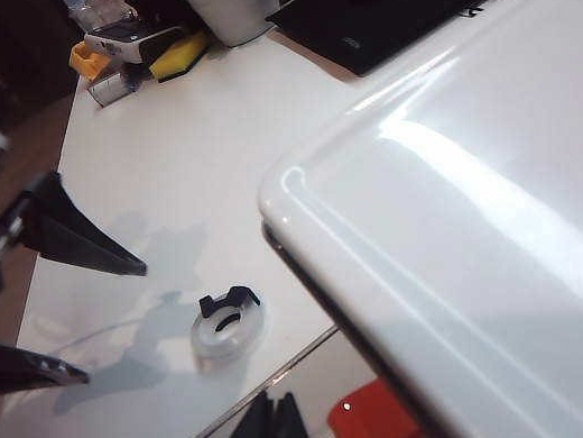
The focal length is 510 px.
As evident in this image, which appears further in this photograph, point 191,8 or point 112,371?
point 191,8

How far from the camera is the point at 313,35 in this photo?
660 millimetres

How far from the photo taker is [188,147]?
2.077 ft

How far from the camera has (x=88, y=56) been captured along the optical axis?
1192mm

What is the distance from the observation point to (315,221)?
114 mm

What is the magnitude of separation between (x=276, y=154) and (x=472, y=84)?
15.47 inches

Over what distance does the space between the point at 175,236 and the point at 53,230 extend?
0.162 metres

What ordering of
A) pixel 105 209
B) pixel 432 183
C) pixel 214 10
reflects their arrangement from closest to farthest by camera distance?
pixel 432 183 < pixel 105 209 < pixel 214 10

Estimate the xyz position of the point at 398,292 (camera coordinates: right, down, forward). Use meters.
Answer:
(0.019, 0.013, 0.088)

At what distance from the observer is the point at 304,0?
2.609 feet

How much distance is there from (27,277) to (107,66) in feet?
2.071

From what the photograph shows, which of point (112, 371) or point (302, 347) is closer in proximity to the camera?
point (302, 347)

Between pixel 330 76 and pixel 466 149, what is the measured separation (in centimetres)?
50.7

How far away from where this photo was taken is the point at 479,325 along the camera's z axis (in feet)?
0.253

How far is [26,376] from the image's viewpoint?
0.282 m

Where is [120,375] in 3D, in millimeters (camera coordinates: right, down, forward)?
(-121, 111, 373)

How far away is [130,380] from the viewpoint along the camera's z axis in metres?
0.363

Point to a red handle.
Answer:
(375, 430)
